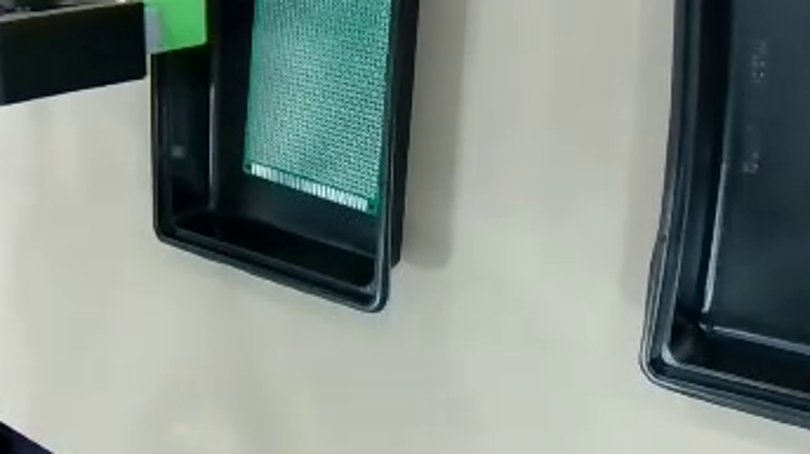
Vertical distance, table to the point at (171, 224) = 3 cm.
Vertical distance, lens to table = 28 cm.
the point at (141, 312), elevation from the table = 0 cm.
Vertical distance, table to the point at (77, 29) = 12 cm.
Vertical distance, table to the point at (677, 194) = 3 cm.
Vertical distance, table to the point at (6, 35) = 14 cm.
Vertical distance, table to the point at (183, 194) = 2 cm.
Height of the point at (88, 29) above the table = 11 cm.
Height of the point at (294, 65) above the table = 0 cm.
